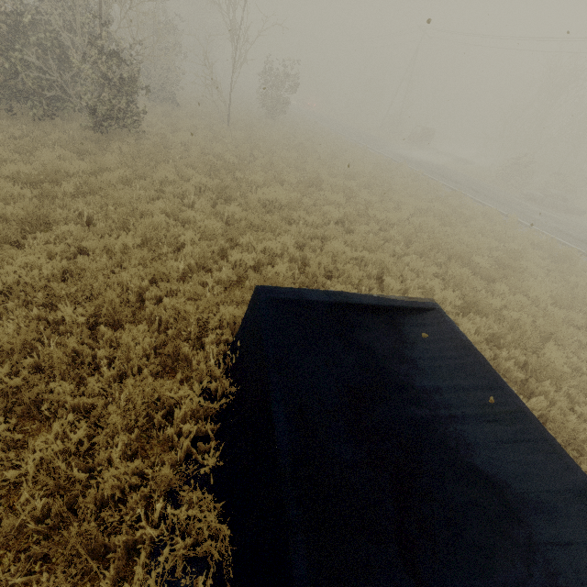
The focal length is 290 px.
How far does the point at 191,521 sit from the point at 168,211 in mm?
6774

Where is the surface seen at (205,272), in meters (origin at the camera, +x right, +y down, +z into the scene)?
(-1.94, -0.46, 6.48)

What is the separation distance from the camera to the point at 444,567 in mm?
2238

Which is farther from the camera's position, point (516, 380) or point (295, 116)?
point (295, 116)

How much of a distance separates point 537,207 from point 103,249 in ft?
82.9

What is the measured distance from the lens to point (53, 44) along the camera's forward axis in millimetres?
11141

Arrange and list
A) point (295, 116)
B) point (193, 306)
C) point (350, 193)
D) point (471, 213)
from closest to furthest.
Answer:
point (193, 306) → point (350, 193) → point (471, 213) → point (295, 116)

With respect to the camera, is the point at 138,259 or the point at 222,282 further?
the point at 222,282

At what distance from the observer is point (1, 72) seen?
10.2 meters

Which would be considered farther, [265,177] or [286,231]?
[265,177]

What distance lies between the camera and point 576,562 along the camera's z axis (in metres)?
2.28

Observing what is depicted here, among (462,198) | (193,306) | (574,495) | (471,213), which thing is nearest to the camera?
(574,495)

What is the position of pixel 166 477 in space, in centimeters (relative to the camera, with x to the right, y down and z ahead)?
(-128, 185, 296)

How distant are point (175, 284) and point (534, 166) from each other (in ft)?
112

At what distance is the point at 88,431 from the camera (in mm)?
3303

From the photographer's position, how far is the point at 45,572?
2387mm

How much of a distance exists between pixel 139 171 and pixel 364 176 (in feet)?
36.6

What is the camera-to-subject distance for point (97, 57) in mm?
9969

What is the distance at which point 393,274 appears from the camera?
7586 mm

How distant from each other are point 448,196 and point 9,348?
729 inches

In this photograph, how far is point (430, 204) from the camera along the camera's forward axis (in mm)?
13891

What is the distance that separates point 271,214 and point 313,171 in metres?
5.54
